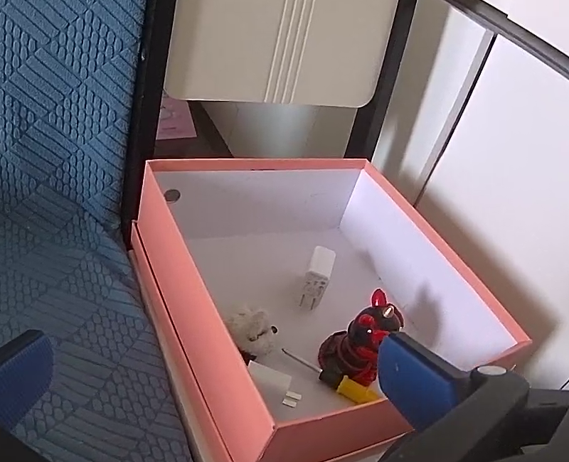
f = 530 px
### Find the distance between the spot at pixel (18, 389) and the camera.
0.103 m

### Along the viewing direction, how far away is the spot at pixel (538, 57)?
0.633 m

### I'm wondering how far the spot at pixel (479, 52) is from the spot at pixel (18, 389).
0.765 m

### How far would I have to move to get from the spot at pixel (538, 57) to the spot at pixel (215, 92) in a straight line?
0.436 m

